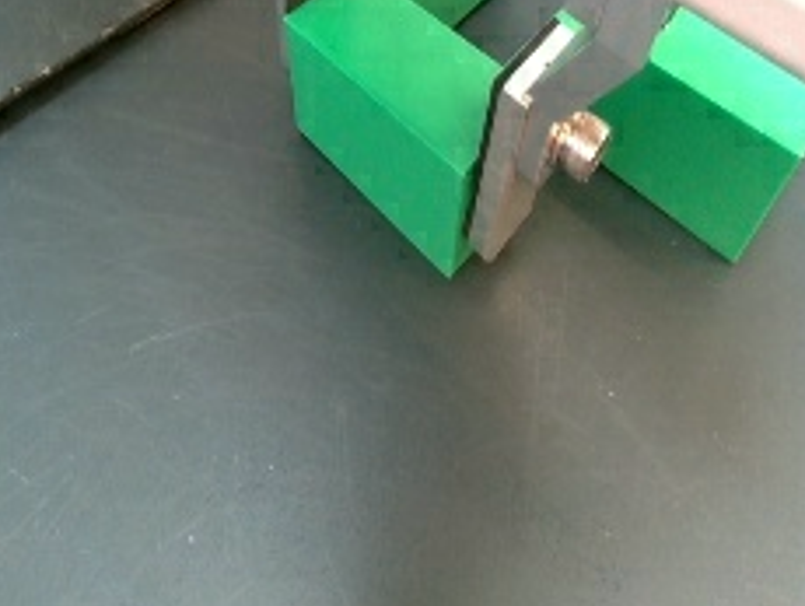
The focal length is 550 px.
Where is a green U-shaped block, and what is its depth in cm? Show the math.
Pixel: (386, 85)
Endpoints: (287, 25), (490, 60)
Apparent span = √((490 − 287)² + (60 − 25)²) = 206 px
True span ≈ 5.9 cm
Distance from the camera = focal length × true span ÷ apparent span = 550 × 5.9 ÷ 206 = 15.8 cm
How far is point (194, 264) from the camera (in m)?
0.145
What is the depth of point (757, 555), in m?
0.106
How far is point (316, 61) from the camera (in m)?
0.157
